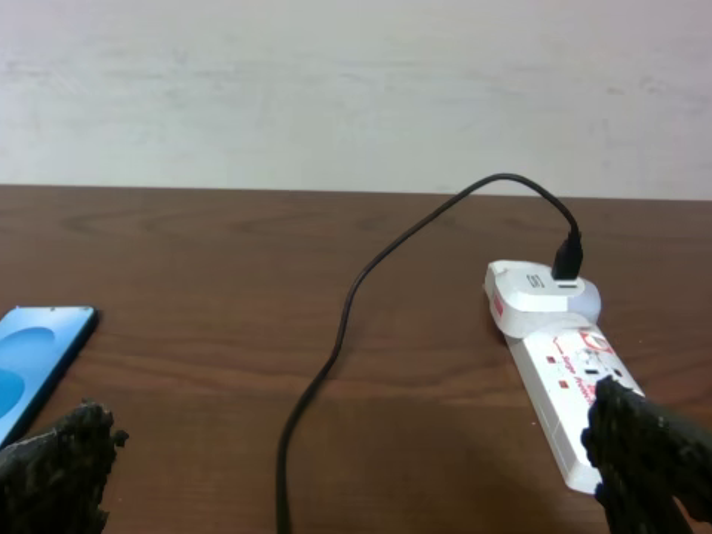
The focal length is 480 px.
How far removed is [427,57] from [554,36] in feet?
0.44

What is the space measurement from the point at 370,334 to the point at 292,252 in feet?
0.47

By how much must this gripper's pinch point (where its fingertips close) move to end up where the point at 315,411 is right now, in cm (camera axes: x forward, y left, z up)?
(21.4, 2.1, -5.8)

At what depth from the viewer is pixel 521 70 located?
1.762ft

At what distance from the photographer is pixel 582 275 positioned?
461mm

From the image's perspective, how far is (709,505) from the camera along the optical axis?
6.7 centimetres

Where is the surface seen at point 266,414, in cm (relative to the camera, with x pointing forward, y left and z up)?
(30.5, 5.8, -9.4)

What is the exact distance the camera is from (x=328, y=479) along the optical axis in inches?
10.54

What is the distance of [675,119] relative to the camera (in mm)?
563

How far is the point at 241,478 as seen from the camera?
0.872ft

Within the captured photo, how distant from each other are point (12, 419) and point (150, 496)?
10.6 cm

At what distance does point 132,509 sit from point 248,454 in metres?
0.07

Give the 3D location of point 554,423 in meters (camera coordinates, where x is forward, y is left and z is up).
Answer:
(0.290, -0.117, -0.093)

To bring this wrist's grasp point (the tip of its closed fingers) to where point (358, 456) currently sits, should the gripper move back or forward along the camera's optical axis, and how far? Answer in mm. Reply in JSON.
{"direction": "forward", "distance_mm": 187}

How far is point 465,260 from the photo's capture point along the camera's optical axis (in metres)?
0.48

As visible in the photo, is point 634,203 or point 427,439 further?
point 634,203

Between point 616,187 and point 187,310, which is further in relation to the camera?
point 616,187

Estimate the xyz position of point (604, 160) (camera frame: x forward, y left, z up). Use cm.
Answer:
(58.9, -29.7, 12.7)

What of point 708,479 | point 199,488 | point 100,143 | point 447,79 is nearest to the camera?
point 708,479

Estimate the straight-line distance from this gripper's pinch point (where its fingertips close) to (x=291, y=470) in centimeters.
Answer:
19.8

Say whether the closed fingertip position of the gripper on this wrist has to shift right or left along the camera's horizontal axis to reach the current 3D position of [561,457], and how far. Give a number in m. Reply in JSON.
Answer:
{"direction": "right", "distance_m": 0.121}

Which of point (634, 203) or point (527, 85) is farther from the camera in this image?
point (634, 203)

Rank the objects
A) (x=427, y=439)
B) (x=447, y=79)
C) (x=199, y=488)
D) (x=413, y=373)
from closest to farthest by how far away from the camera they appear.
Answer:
1. (x=199, y=488)
2. (x=427, y=439)
3. (x=413, y=373)
4. (x=447, y=79)

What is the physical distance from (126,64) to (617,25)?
1.769 ft

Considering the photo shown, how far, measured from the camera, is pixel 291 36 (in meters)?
0.52

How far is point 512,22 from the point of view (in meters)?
0.51

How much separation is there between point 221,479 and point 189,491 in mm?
18
